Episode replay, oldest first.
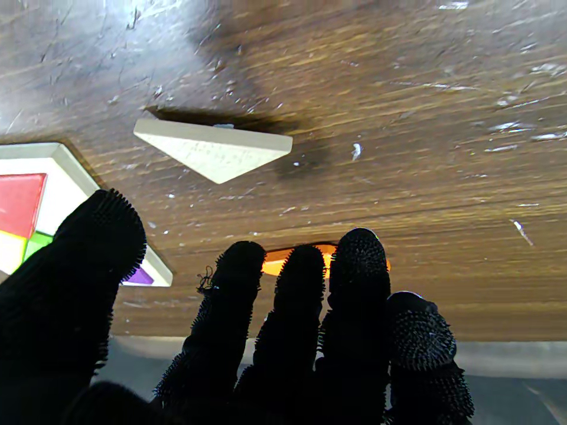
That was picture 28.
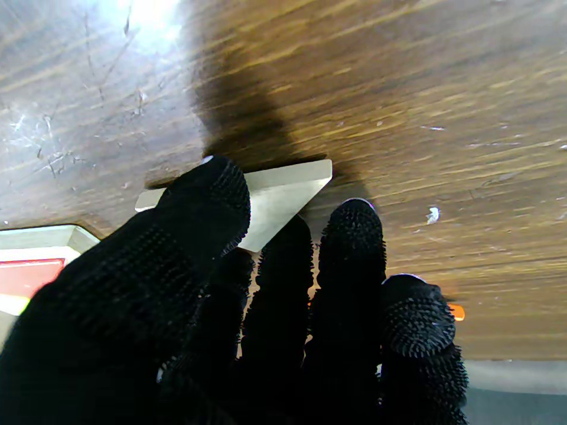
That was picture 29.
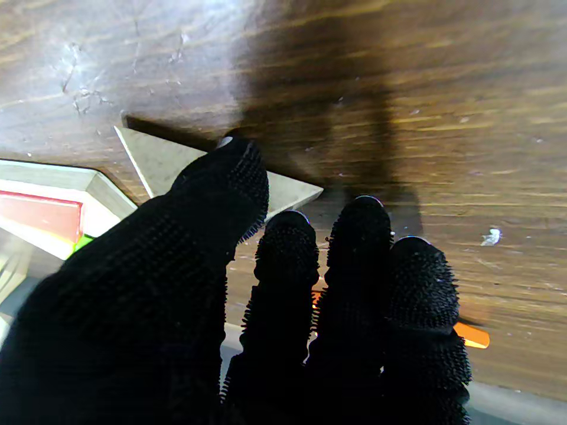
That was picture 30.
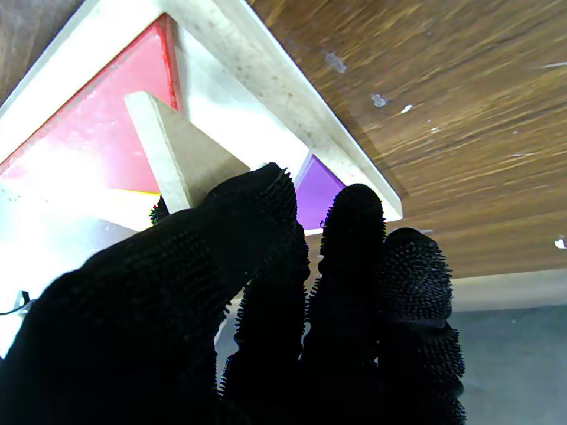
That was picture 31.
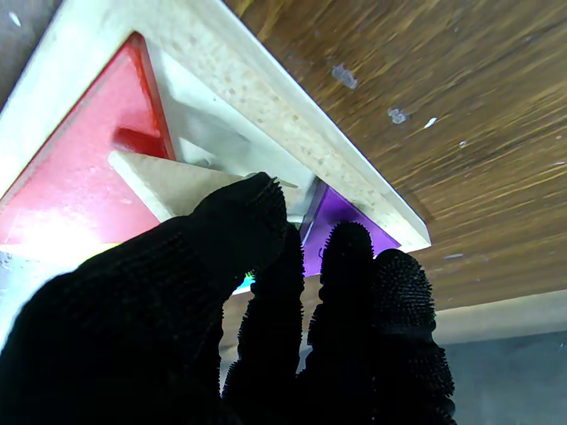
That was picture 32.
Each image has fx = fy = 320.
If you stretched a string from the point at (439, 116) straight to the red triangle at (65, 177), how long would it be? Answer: Taking depth into account, the point at (439, 116) and the red triangle at (65, 177) are 4.5 inches apart.
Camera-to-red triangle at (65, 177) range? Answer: The camera depth at the red triangle at (65, 177) is 3.7 inches.
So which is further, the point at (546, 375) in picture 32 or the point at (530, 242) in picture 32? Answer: Measured from the camera, the farther of the point at (546, 375) in picture 32 and the point at (530, 242) in picture 32 is the point at (546, 375) in picture 32.
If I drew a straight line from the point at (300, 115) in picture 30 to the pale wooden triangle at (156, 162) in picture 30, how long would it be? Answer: The pale wooden triangle at (156, 162) in picture 30 lies at a distance from the point at (300, 115) in picture 30 of about 2.2 inches.
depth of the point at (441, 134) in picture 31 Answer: The estimated depth of the point at (441, 134) in picture 31 from the camera is 5.1 inches.
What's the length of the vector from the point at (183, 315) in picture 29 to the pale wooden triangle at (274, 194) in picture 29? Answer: Taking depth into account, the point at (183, 315) in picture 29 and the pale wooden triangle at (274, 194) in picture 29 are 2.1 inches apart.
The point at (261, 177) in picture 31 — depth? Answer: The range from the camera to the point at (261, 177) in picture 31 is 3.7 inches.
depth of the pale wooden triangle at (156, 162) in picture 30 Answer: Along the camera's viewing axis, the pale wooden triangle at (156, 162) in picture 30 is 4.4 inches out.
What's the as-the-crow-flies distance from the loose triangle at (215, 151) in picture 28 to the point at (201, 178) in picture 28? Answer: As the crow flies, the loose triangle at (215, 151) in picture 28 to the point at (201, 178) in picture 28 is 1.5 inches.
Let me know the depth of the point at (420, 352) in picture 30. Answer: Along the camera's viewing axis, the point at (420, 352) in picture 30 is 3.8 inches out.
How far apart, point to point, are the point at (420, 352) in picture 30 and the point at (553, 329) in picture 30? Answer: The actual distance between the point at (420, 352) in picture 30 and the point at (553, 329) in picture 30 is close to 4.4 inches.
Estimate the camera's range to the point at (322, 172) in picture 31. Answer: The point at (322, 172) in picture 31 appears at a camera distance of 5.4 inches.
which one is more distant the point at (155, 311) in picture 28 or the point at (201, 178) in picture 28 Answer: Of the two, the point at (155, 311) in picture 28 and the point at (201, 178) in picture 28, the farther is the point at (155, 311) in picture 28.
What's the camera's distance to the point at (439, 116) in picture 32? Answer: Looking through the camera, the point at (439, 116) in picture 32 is about 3.9 inches away.
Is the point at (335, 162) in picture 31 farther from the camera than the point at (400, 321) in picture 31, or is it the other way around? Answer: Measured from the camera, the farther of the point at (335, 162) in picture 31 and the point at (400, 321) in picture 31 is the point at (335, 162) in picture 31.
